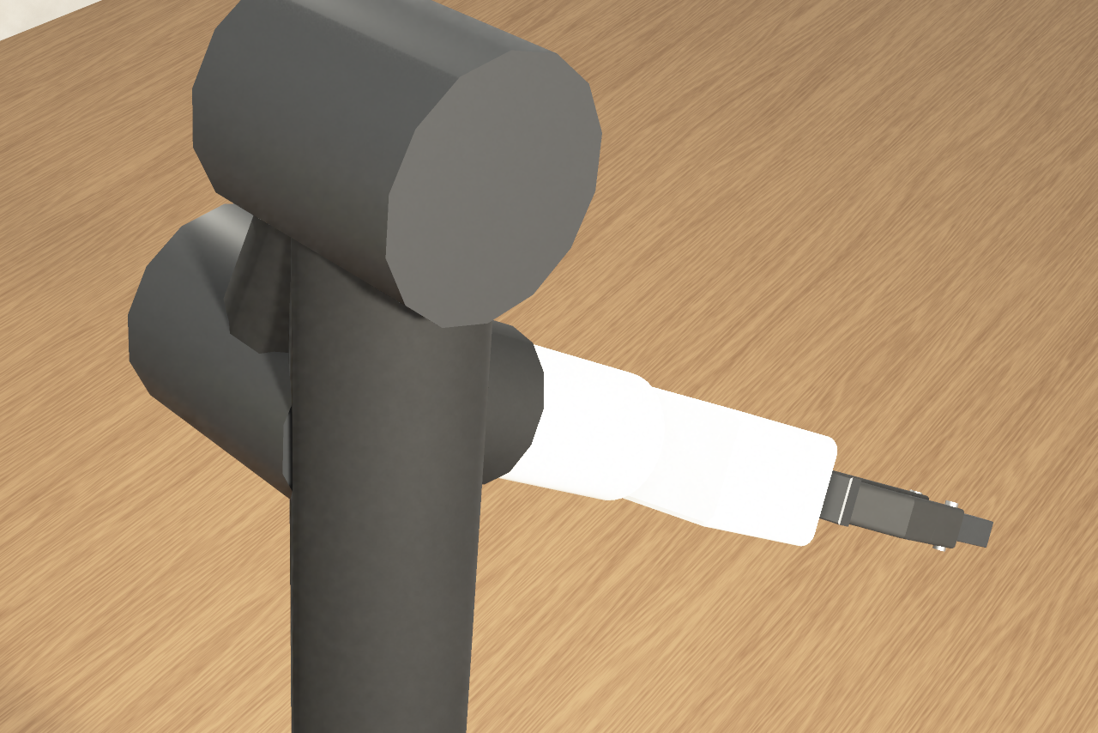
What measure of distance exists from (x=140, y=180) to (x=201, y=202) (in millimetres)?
140

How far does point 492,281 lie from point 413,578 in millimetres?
86

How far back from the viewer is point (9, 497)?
2.213 metres

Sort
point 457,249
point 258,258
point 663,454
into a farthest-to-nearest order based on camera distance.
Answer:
point 663,454, point 258,258, point 457,249

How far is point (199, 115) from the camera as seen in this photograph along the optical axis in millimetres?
378

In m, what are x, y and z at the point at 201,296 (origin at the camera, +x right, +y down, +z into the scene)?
(-0.089, -0.018, 0.432)

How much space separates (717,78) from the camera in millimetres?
2985

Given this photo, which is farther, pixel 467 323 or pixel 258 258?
pixel 258 258

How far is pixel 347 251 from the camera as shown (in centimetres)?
35.7

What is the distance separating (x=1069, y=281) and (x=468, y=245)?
2.229 m

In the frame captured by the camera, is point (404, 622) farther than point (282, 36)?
Yes

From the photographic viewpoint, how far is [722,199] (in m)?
2.674

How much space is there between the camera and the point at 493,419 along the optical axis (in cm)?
47.1

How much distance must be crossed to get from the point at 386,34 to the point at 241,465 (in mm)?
1929

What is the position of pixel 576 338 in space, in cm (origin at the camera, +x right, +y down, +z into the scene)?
(4.0, -4.0, 241.0)

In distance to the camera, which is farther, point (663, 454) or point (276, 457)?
point (663, 454)

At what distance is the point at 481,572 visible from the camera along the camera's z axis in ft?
6.726

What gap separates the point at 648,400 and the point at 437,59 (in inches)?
8.01

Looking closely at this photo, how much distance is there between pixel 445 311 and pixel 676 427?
177 mm

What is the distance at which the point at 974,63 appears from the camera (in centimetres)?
297.3

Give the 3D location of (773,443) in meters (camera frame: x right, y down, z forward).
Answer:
(0.069, 0.024, 0.520)

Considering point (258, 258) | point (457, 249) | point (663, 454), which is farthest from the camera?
point (663, 454)

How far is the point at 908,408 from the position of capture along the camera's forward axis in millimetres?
2245
